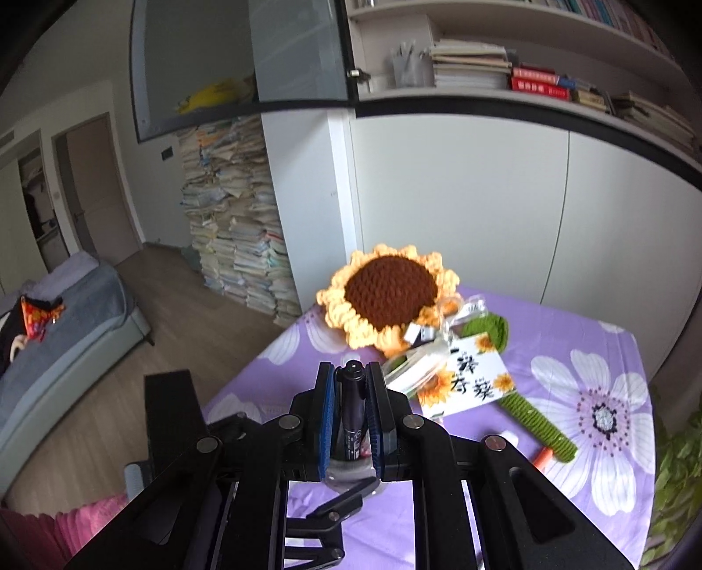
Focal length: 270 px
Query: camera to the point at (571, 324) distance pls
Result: ~13.2 inches
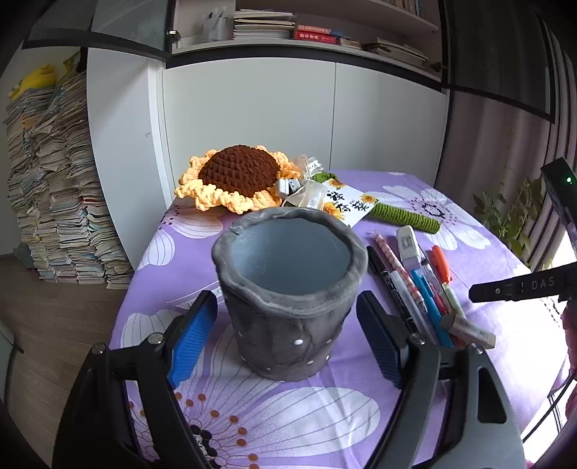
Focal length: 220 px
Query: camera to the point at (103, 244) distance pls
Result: ~27.1 inches
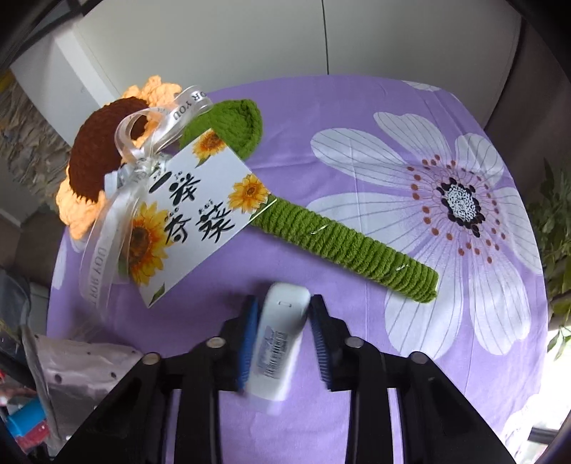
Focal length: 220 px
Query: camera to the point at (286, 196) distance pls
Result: ~6.2 inches
